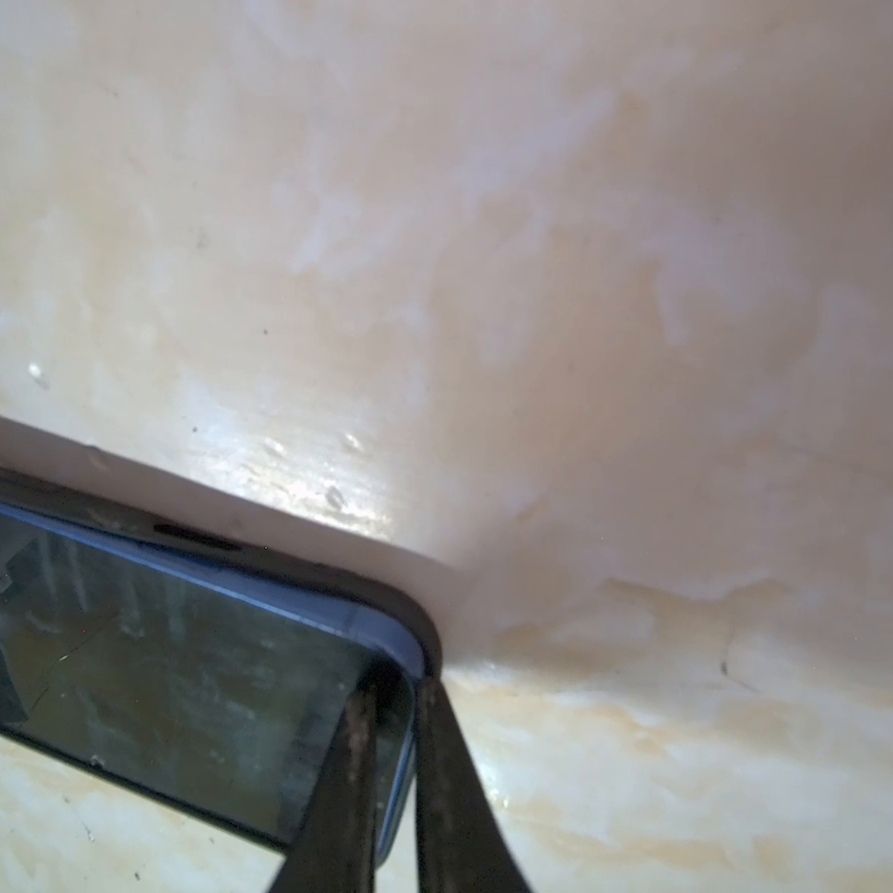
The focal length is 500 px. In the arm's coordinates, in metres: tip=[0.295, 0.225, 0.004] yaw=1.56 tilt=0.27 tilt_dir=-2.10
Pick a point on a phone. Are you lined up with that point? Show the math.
Phone: at (148, 646)
Going straight down, the gripper lands at: (386, 709)
Gap right in the picture ≈ -0.048 m
Gap up in the picture ≈ 0.005 m
Picture right, in the arm's axes = (cos(yaw), sin(yaw)) = (cos(1.56), sin(1.56)) = (0.011, 1.000)
Picture up, in the arm's axes = (-sin(yaw), cos(yaw)) = (-1.000, 0.011)
Move = gap right * picture right + gap up * picture up = -0.048 * (0.011, 1.000) + 0.005 * (-1.000, 0.011) = (-0.006, -0.048) m
Goal = tip + move = (0.295, 0.225) + (-0.006, -0.048) = (0.289, 0.177) m
Length of the move = sqrt((-0.006)^2 + (-0.048)^2) = 0.048 m
Lined up (within 0.02 m)? 0.048 >= 0.02, so no
